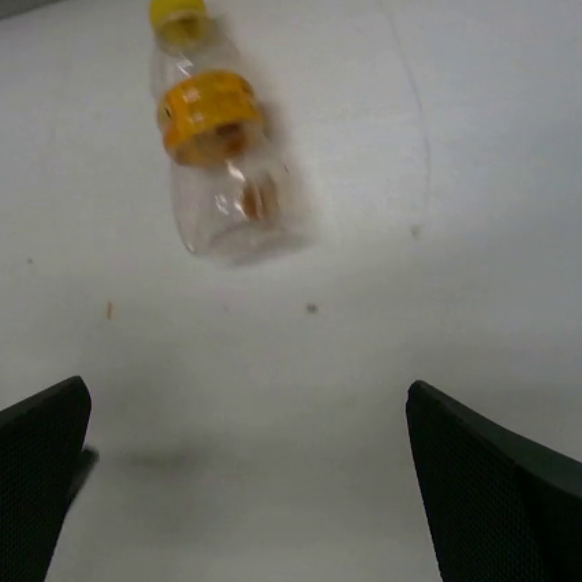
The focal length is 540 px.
Query: Is the Euclidean distance from the gripper fingertips to the orange label at most 7.7 centimeters?
Result: no
Query: Is the robot hand farther right than the labelled bottle?
Result: yes
Query: Advancing 30 centimeters: do the gripper fingertips pass the labelled bottle?
Result: yes
